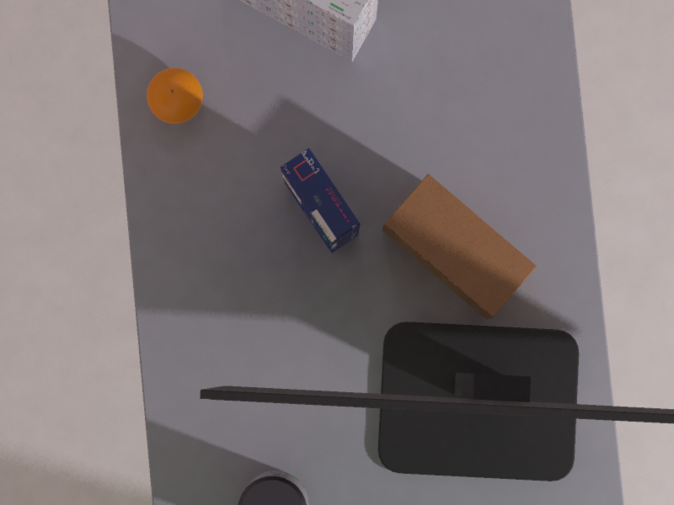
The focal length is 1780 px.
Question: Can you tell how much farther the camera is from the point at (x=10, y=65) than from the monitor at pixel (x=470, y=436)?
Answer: It's 0.97 metres deeper.

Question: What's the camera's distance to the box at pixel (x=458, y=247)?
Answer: 1.93 metres.

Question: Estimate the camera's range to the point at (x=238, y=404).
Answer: Estimated at 2.00 metres.

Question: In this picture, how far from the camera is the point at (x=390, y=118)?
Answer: 2.02 metres, roughly.

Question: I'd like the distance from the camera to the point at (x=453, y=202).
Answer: I'd say 1.93 metres.

